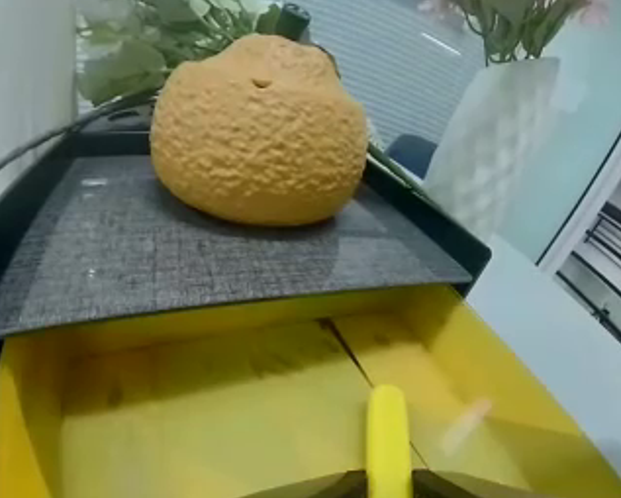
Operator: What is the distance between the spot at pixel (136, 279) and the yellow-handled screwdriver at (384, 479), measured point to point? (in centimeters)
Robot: 11.2 cm
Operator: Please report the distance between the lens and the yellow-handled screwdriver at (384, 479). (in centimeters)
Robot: 8.6 cm
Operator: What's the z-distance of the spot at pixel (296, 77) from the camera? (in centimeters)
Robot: 11.1 cm
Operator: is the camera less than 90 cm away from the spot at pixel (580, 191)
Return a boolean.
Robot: False
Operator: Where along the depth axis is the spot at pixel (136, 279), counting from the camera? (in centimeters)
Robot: 9.3 cm
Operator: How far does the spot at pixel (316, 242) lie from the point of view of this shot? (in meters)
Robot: 0.135 m
